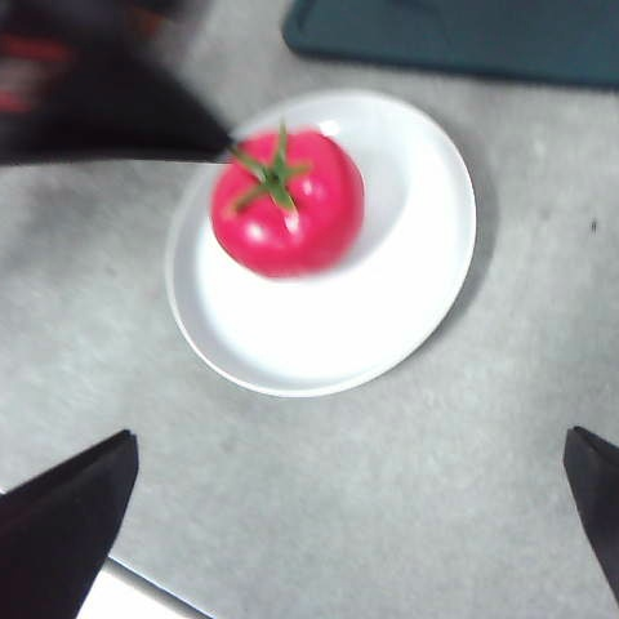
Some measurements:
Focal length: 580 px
The real width of the tomato at pixel 286,199 is roughly 8 centimetres.
The tomato at pixel 286,199 is at a depth of 29 centimetres.
